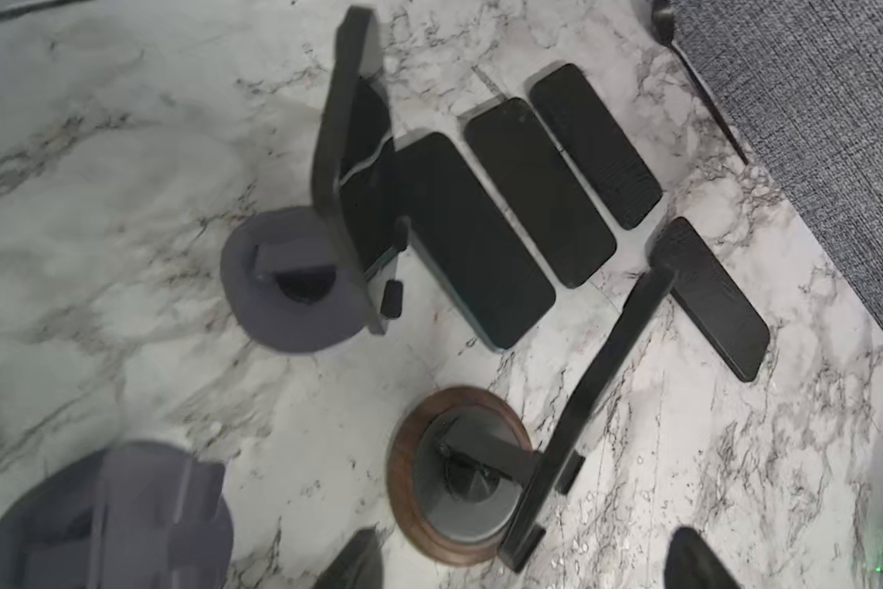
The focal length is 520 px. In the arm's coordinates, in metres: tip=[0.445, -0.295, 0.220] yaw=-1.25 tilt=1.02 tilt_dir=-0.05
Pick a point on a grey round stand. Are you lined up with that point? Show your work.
Grey round stand: pixel (280, 284)
Going straight down, the gripper lands at: (300, 545)
Offset right in the picture ≈ -0.031 m
Offset up in the picture ≈ 0.122 m
Picture right, in the arm's axes = (cos(yaw), sin(yaw)) = (cos(-1.25), sin(-1.25)) = (0.315, -0.949)
Picture up, in the arm's axes = (-sin(yaw), cos(yaw)) = (0.949, 0.315)
Move = offset right · picture right + offset up · picture up = -0.031 · (0.315, -0.949) + 0.122 · (0.949, 0.315) = (0.106, 0.068) m
New position = tip + move = (0.445, -0.295) + (0.106, 0.068) = (0.551, -0.227) m
Distance to move = √(0.106² + 0.068²) = 0.126 m
Lined up (within 0.02 m)? 0.126 ≥ 0.02, so no
